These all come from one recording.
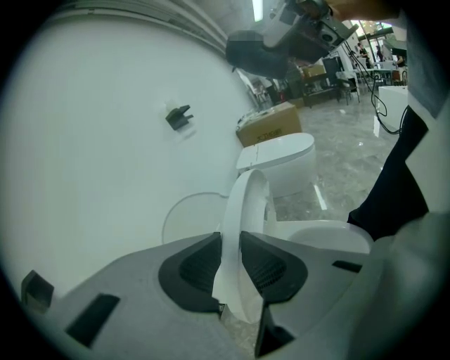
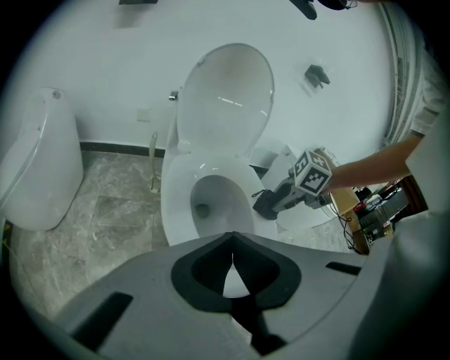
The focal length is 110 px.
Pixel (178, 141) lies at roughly 0.35 m from the camera.
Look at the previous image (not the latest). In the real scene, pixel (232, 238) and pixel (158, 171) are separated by 0.53 m, point to point.
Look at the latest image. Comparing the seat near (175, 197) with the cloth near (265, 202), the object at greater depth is the cloth.
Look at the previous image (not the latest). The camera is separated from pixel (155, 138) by 0.49 m.
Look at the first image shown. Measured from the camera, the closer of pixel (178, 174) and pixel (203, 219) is pixel (203, 219).
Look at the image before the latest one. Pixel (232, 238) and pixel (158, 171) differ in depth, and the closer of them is pixel (232, 238).
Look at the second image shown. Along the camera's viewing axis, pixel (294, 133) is 0.88 m out.
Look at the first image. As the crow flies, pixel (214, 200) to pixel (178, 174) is 0.36 m.
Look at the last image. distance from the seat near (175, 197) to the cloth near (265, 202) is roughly 0.26 m
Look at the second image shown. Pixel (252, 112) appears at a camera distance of 0.37 m.
